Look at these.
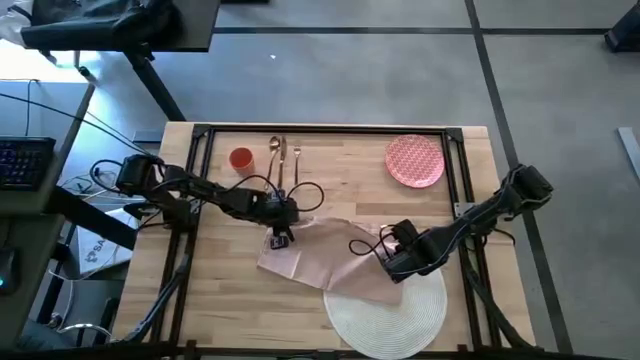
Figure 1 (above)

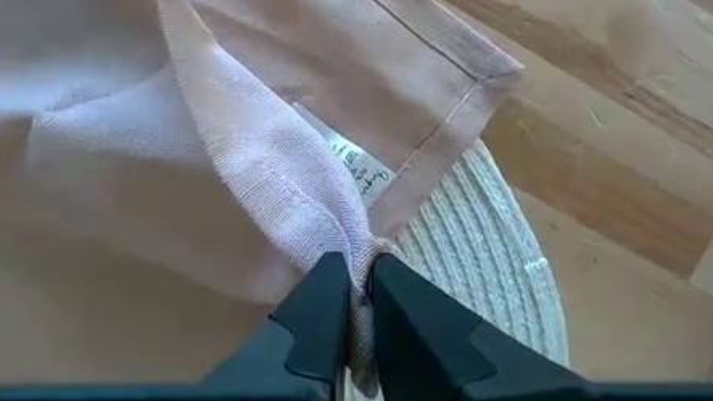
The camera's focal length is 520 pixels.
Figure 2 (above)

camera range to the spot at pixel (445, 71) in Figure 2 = 17.8 cm
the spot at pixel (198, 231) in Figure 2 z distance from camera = 16.8 cm
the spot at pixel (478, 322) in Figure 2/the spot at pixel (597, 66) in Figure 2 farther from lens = the spot at pixel (597, 66) in Figure 2
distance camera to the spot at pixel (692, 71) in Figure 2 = 19.4 cm
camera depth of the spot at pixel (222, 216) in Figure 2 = 16.6 cm
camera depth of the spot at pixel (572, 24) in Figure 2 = 18.6 cm
